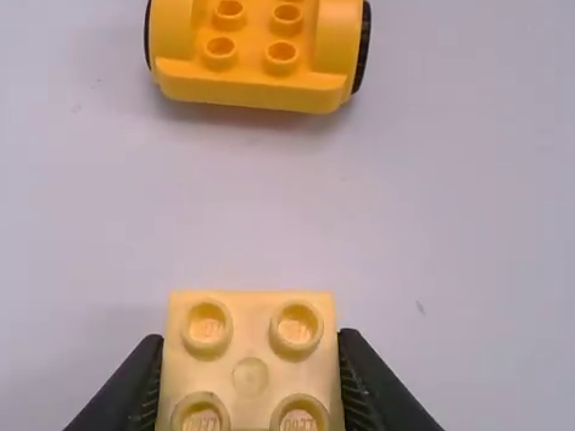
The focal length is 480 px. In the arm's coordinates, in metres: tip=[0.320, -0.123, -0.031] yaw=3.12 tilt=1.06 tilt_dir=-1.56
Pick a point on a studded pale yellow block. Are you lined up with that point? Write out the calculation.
Studded pale yellow block: at (249, 376)
Going straight down, the gripper lands at: (255, 359)
Offset right in the picture: about -0.001 m
Offset up in the picture: about -0.005 m
Picture right, in the arm's axes = (cos(yaw), sin(yaw)) = (cos(3.12), sin(3.12)) = (-1.000, 0.022)
Picture up, in the arm's axes = (-sin(yaw), cos(yaw)) = (-0.022, -1.000)
Move = offset right * picture right + offset up * picture up = -0.001 * (-1.000, 0.022) + (-0.005) * (-0.022, -1.000) = (0.001, 0.005) m
Target = tip + move = (0.320, -0.123) + (0.001, 0.005) = (0.321, -0.118) m
Length of the move = sqrt(0.001^2 + 0.005^2) = 0.005 m
Lined up (within 0.02 m)? 0.005 < 0.02, so yes
